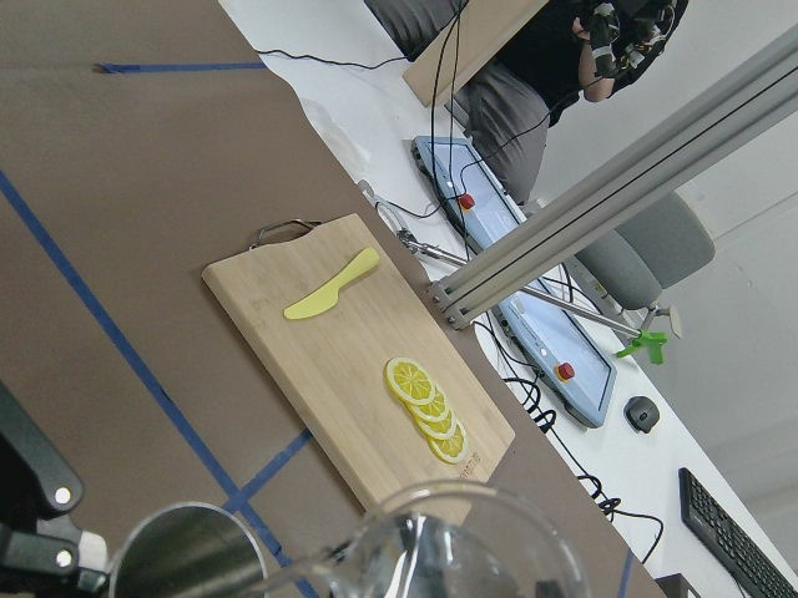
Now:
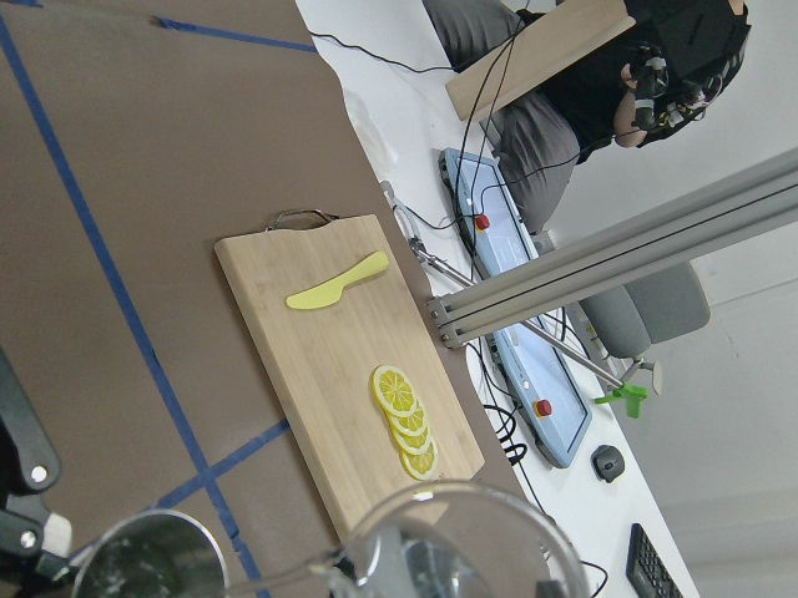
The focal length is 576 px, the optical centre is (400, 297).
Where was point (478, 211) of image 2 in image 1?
[460, 191]
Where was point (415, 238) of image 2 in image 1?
[403, 230]
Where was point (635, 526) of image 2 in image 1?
[682, 471]
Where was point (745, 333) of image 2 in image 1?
[752, 258]
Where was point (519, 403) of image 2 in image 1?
[540, 370]
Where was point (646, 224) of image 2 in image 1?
[624, 164]
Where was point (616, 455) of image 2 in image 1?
[648, 404]
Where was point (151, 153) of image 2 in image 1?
[120, 196]
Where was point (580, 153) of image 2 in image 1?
[550, 114]
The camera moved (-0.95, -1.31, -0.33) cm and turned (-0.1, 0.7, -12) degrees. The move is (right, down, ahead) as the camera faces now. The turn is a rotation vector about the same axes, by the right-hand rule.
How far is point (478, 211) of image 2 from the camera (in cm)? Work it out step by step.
In image 1: (460, 191)
Lens distortion: small
Corrected for the turn = (460, 191) rotated by (0.1, -0.7, 12) degrees = (474, 204)
Shift in y = 204 - 211 = -7 px, too small to triangulate
Depth by eye ≈ 114.6 cm
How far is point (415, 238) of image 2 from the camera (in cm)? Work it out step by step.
In image 1: (403, 230)
Lens distortion: small
Corrected for the turn = (403, 230) rotated by (0.1, -0.7, 12) degrees = (410, 230)
Shift in y = 230 - 238 = -8 px, too small to triangulate
Depth by eye ≈ 96.6 cm
